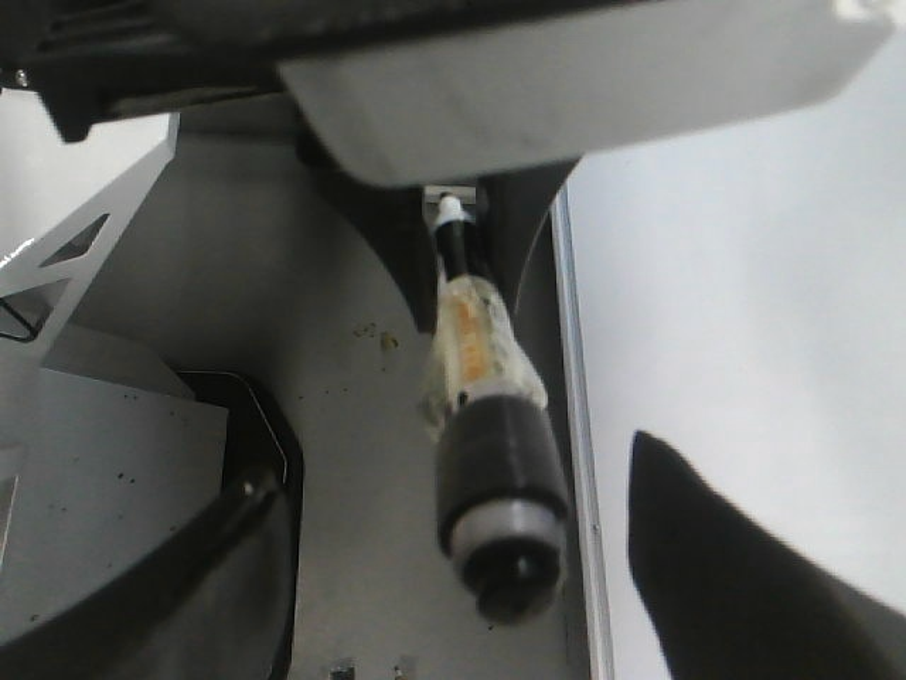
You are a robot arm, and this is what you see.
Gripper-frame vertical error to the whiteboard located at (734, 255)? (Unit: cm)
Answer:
down by 3.7 cm
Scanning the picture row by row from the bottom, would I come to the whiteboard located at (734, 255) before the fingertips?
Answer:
no
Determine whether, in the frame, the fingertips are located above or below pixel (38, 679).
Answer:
above
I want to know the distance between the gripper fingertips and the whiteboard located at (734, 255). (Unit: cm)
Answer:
about 34.7 cm
